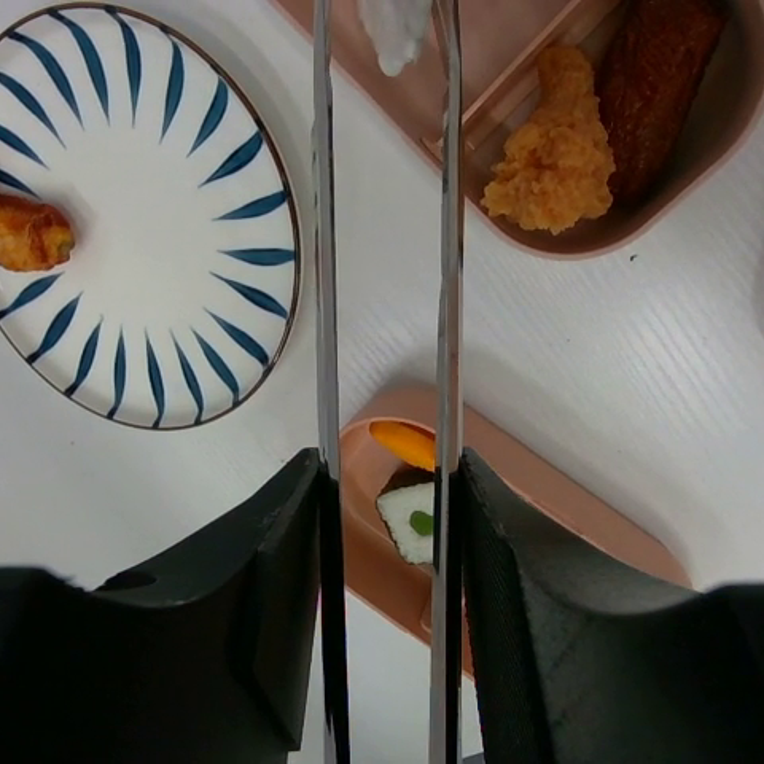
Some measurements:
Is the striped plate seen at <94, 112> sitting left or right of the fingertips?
Left.
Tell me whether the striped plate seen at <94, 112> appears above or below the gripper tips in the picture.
Above.
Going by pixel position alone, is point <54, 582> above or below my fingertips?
Below.
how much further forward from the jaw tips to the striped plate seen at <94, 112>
20.3 cm.
